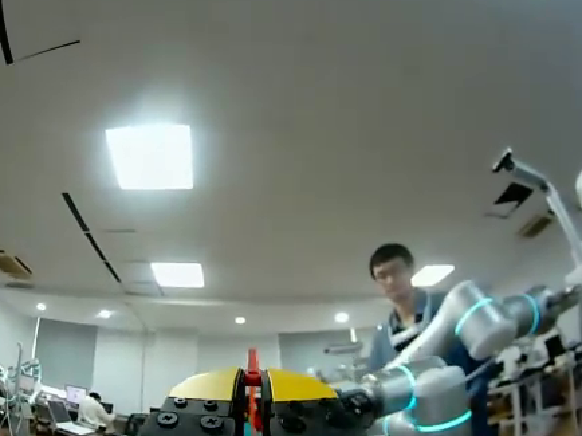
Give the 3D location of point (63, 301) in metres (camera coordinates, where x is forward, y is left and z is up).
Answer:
(3.460, 3.757, -1.309)

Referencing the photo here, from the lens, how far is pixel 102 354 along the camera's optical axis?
414.4 centimetres

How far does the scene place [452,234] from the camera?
326.9 centimetres

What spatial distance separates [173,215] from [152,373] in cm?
371.9

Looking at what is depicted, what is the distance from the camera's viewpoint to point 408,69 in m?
1.515

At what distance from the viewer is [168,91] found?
1.461 m

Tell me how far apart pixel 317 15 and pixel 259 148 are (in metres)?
0.999

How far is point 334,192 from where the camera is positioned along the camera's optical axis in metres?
2.419

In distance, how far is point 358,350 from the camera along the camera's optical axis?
2.547 metres

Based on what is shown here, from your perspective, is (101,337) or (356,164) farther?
(101,337)

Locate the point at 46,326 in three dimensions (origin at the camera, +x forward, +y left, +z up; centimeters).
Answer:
(405.7, 520.2, -222.0)

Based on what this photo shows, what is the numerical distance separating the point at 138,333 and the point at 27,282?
2.441 m

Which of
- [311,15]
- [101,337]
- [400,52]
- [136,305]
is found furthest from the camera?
[101,337]

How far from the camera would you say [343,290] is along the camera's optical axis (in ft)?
13.791

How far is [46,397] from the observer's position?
3.021m

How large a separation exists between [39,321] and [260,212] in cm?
584.1

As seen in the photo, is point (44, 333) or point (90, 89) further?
point (44, 333)
